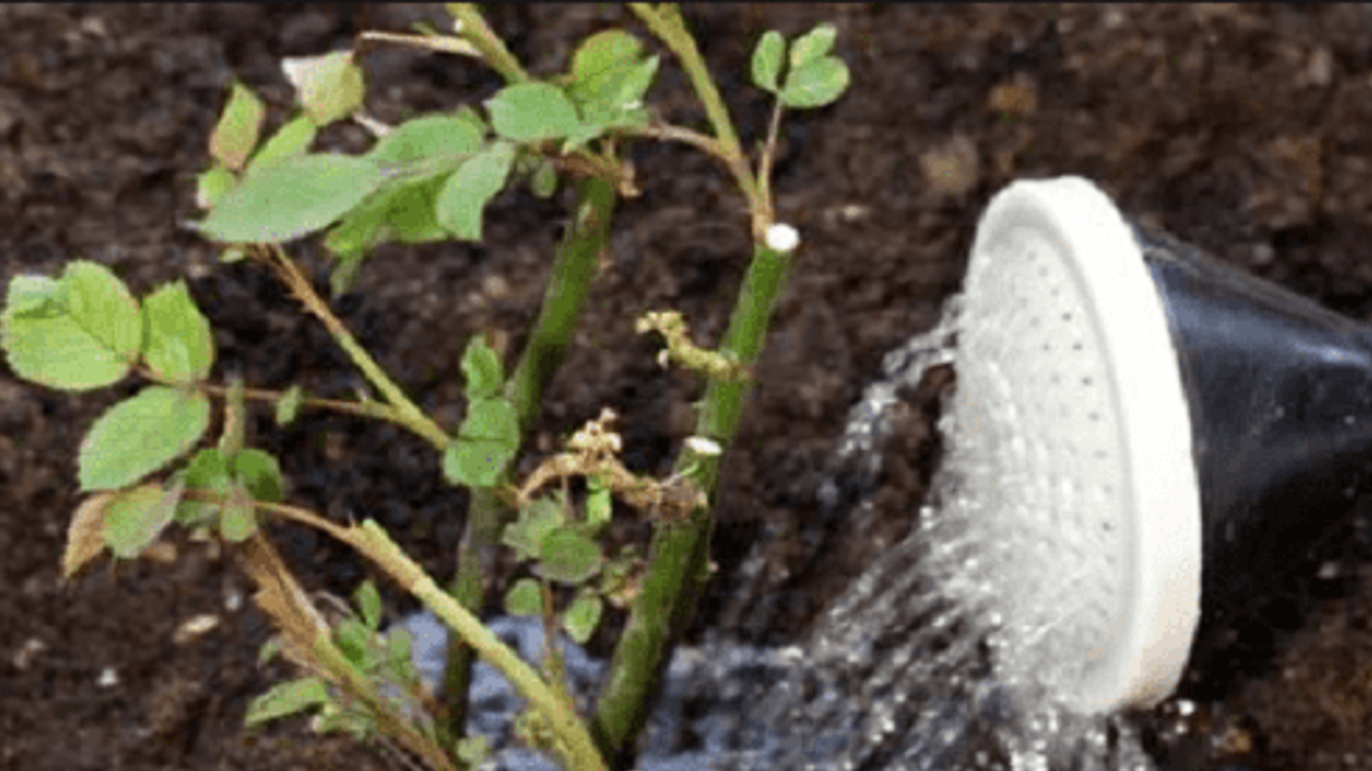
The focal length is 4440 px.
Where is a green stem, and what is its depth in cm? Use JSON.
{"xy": [526, 414], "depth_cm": 96.5}
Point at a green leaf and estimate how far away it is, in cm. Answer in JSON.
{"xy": [292, 199], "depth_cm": 84.3}
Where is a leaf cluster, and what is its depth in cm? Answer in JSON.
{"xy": [406, 155], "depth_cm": 85.2}
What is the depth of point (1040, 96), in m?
1.233
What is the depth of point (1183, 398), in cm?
101.3
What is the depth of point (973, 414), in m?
1.110
